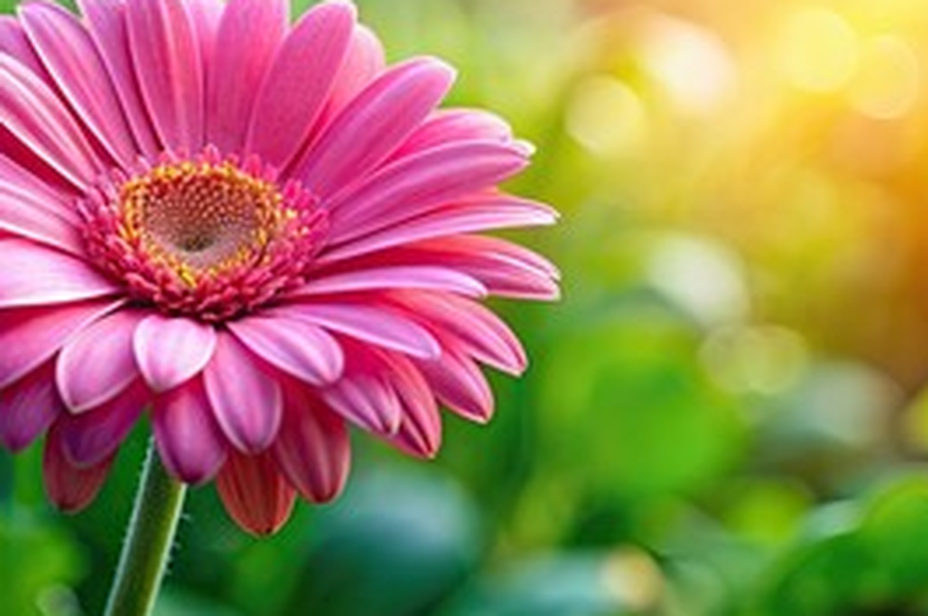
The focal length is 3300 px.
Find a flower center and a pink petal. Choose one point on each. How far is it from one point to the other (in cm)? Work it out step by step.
Flower center: pixel (204, 232), depth ≈ 45.9 cm
Pink petal: pixel (449, 225), depth ≈ 43.7 cm
Gap in the image plane ≈ 3.4 cm
Depth gap = 45.9 - 43.7 = 2.2 cm
Total distance = √(gap in the image plane² + depth gap²) = √(3.4² + 2.2²) = 4.0 cm
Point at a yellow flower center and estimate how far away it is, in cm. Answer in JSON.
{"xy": [201, 218], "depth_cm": 46.2}
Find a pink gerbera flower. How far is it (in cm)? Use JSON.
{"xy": [187, 243], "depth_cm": 46.0}
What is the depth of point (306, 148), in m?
0.469
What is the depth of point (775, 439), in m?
0.794
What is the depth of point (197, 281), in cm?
44.1
